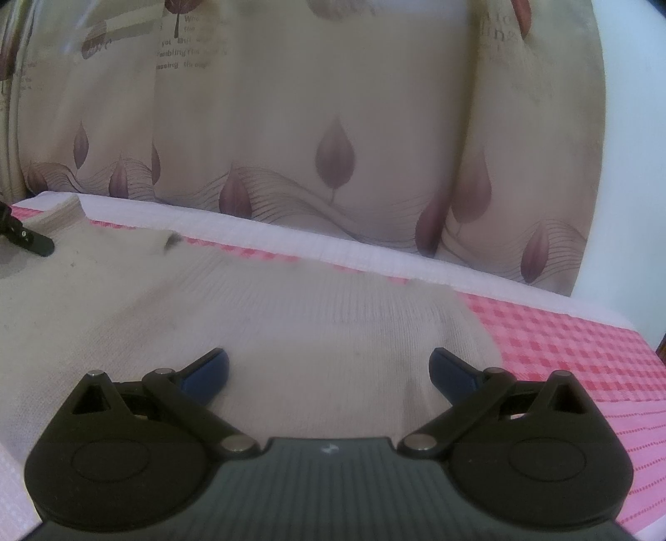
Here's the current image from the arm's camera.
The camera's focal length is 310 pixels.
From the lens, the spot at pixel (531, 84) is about 0.256 meters away.
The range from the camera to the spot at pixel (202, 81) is 0.329 meters.
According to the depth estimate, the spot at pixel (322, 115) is 0.355 meters from the camera.
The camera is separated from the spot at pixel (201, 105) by 0.349 meters.
